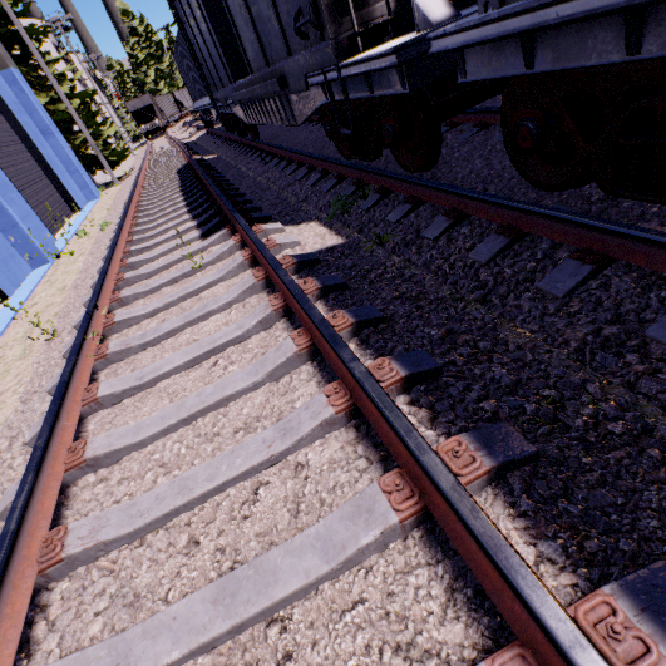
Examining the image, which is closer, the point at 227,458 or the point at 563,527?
the point at 563,527

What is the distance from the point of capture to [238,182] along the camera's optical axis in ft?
32.2

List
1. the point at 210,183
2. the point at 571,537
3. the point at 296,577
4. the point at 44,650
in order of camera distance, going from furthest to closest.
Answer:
the point at 210,183
the point at 44,650
the point at 296,577
the point at 571,537

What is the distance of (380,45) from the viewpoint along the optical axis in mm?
4623

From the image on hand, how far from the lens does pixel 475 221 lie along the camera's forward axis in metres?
3.87

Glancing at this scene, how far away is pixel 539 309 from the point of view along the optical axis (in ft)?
8.90

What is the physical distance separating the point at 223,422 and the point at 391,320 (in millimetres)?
1450

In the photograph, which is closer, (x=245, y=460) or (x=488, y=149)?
(x=245, y=460)

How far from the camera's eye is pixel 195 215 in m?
7.98

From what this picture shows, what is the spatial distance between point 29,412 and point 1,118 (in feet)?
51.5

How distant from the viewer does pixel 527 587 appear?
1158 mm

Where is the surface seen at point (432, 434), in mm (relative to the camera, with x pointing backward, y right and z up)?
(-2072, 516, -535)

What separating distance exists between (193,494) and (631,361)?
248 centimetres

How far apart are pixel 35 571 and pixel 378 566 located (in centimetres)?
181

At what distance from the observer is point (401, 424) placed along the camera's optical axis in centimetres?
181

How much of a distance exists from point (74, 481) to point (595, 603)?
9.93ft

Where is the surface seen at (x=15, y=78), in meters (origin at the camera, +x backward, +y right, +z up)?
(-15.71, -12.05, 9.61)

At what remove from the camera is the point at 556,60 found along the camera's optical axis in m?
2.58

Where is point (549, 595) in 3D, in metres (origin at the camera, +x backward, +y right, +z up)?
(-1.13, 0.63, -0.76)

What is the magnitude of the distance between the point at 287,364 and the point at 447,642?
1.93m

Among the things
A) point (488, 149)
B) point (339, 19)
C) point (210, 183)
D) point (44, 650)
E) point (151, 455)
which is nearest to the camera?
point (44, 650)

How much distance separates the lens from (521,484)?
171cm

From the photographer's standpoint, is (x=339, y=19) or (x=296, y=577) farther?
(x=339, y=19)
